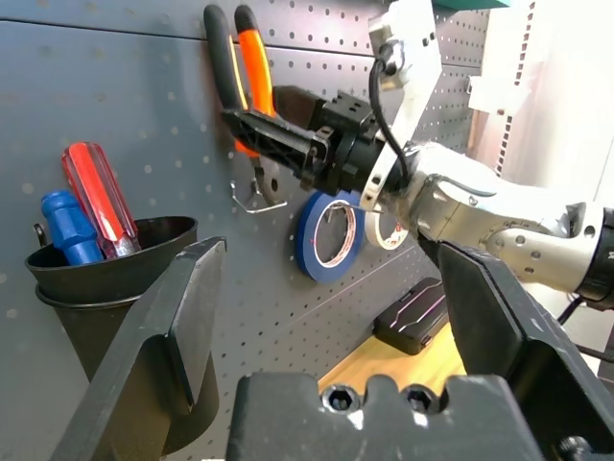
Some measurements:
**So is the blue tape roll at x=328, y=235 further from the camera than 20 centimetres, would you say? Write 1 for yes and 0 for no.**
1

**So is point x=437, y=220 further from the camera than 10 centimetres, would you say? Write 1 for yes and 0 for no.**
1

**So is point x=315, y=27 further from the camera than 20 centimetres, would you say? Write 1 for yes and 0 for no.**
1

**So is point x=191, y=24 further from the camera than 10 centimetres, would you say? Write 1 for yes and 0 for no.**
1

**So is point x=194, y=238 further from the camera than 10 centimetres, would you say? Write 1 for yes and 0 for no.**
1

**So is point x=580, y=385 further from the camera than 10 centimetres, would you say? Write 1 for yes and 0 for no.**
0

